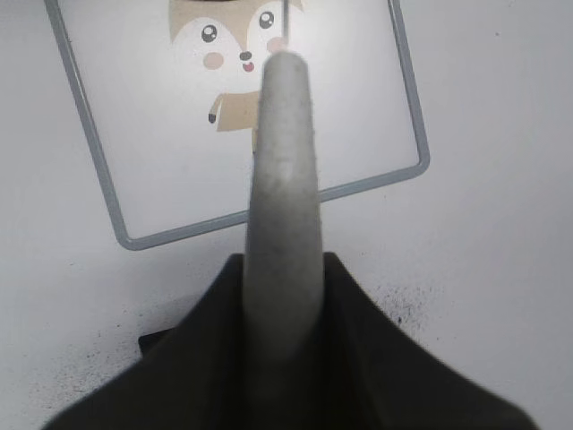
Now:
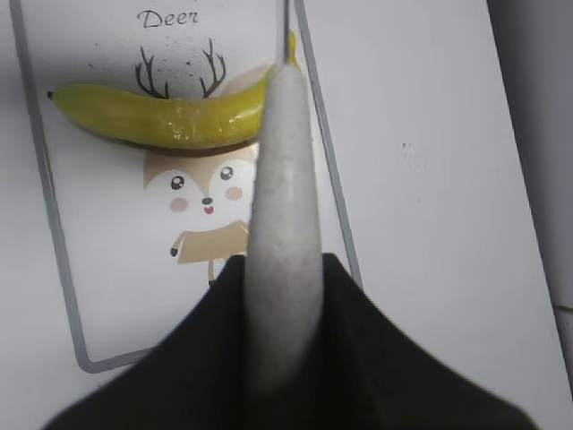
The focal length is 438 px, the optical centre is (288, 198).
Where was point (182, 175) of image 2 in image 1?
[214, 23]
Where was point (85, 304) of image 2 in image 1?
[119, 177]
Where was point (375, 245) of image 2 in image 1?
[447, 107]
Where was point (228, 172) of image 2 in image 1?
[268, 18]
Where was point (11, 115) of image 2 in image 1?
out of view
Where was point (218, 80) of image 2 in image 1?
out of view
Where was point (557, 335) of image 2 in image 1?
out of view
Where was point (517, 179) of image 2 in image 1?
out of view
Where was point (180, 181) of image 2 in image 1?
[212, 31]
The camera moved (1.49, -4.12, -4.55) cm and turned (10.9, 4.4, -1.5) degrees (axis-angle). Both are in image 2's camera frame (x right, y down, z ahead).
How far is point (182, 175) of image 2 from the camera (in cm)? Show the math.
In image 1: (214, 23)
Lens distortion: small
Without the rotation = (214, 23) rotated by (-10.9, -4.4, 1.5) degrees = (187, 110)
Shift in y = 110 - 175 = -65 px
Pixels from centre = 110 - 198 = -88 px
Depth = (focal length * move down - pixels from centre * move ahead) / shift = (438 * (-4.12) - (-88) * (-4.55)) / (-65) = (-1804.56 - 400.4) / (-65) = -2204.96 / (-65) = 33.9 cm
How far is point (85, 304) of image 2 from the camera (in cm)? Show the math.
In image 1: (119, 177)
Lens distortion: small
Without the rotation = (119, 177) rotated by (-10.9, -4.4, 1.5) degrees = (77, 256)
Shift in y = 256 - 304 = -48 px
Pixels from centre = 256 - 198 = 58 px
Depth = (focal length * move down - pixels from centre * move ahead) / shift = (438 * (-4.12) - 58 * (-4.55)) / (-48) = (-1804.56 - (-263.9)) / (-48) = -1540.66 / (-48) = 32.1 cm
